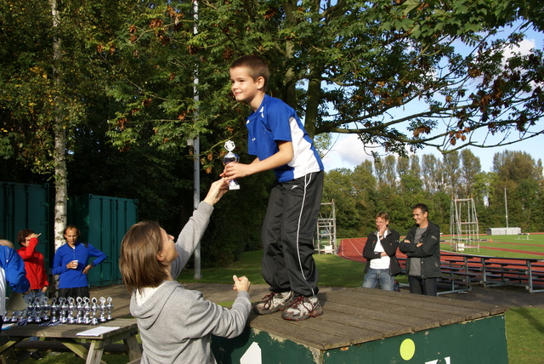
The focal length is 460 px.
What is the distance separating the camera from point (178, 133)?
9008 mm

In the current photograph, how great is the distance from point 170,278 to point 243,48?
21.5ft

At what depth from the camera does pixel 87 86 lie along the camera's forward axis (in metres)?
10.9

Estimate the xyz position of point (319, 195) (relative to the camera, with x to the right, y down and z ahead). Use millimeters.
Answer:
(351, 98, 3453)

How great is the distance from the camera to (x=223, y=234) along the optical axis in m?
25.6

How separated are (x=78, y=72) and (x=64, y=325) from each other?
23.8ft

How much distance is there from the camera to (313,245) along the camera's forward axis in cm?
344

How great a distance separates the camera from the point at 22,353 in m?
6.70

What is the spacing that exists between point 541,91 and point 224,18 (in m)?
6.60

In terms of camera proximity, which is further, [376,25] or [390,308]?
[376,25]

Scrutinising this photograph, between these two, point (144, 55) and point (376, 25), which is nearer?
point (376, 25)

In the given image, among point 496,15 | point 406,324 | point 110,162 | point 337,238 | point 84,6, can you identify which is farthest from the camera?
point 337,238

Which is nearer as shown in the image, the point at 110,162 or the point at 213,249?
the point at 110,162

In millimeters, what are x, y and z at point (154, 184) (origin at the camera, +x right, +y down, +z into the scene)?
(-5226, 132, 20578)

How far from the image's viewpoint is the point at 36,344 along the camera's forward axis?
6426 mm

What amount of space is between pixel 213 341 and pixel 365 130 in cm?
839

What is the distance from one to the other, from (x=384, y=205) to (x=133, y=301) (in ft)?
251

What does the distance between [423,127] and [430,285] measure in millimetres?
4356

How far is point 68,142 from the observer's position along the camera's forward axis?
1180cm

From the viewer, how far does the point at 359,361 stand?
2.67m

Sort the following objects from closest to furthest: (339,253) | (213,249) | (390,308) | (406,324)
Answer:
(406,324)
(390,308)
(213,249)
(339,253)

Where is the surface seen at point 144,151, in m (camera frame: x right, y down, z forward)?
(-5.20, -1.23, 18.83)

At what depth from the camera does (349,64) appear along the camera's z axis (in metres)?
8.38
